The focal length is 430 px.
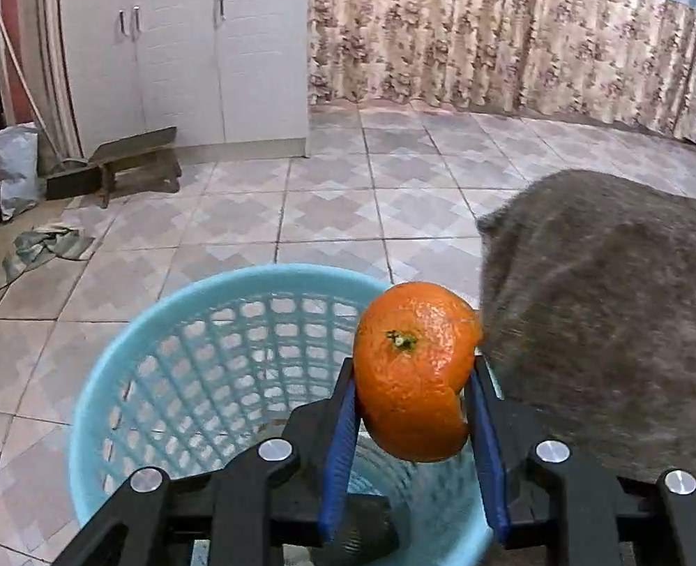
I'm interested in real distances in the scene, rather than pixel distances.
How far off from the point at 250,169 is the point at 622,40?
2144 mm

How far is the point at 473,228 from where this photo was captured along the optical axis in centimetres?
127.7

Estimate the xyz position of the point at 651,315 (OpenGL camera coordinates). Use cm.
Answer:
(22.5, -2.7, -26.6)

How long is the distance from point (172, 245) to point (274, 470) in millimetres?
1256

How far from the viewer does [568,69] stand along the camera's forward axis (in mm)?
1968

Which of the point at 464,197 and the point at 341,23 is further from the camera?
the point at 341,23

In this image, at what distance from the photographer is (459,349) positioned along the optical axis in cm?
10.5

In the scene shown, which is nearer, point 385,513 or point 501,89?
point 385,513

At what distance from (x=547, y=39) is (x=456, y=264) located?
162.4 cm

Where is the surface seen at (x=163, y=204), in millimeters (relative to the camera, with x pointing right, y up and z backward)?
(-652, 265, -1397)

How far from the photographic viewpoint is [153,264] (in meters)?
1.146

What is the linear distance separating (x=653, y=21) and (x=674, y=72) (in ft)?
1.244

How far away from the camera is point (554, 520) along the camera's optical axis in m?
0.058

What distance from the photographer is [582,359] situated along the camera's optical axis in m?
0.243

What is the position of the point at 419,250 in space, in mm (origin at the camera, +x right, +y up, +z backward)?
(198, 92, -1191)

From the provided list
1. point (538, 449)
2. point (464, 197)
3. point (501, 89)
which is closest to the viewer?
point (538, 449)

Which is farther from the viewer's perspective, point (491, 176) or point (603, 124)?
point (603, 124)

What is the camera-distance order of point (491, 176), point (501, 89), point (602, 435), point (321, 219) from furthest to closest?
point (501, 89) → point (491, 176) → point (321, 219) → point (602, 435)

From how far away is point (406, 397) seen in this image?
0.322 feet

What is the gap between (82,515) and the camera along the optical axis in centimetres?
16.3

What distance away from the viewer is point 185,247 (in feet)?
3.955

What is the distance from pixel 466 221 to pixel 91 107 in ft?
4.948

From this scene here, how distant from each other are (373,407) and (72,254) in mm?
1406
